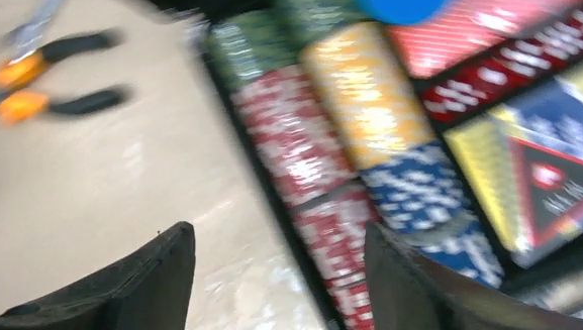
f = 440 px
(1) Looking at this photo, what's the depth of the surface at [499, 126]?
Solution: 21.7cm.
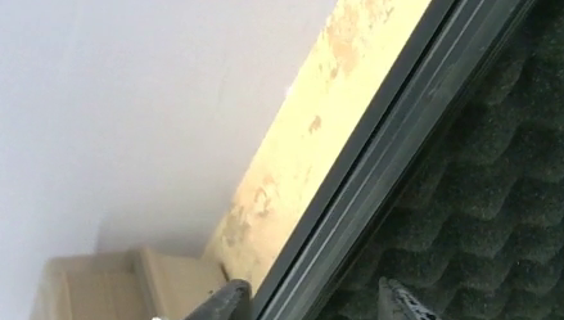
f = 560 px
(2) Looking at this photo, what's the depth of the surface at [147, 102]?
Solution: 58.6cm.
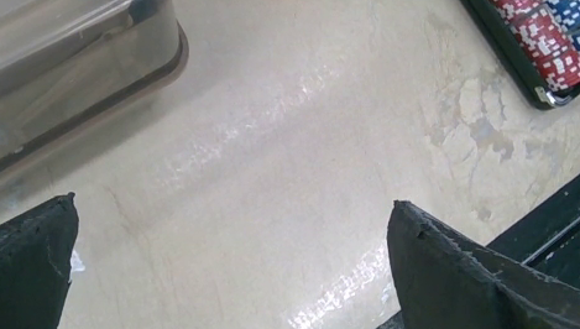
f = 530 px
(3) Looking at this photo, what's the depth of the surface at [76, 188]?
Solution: 41.2cm.
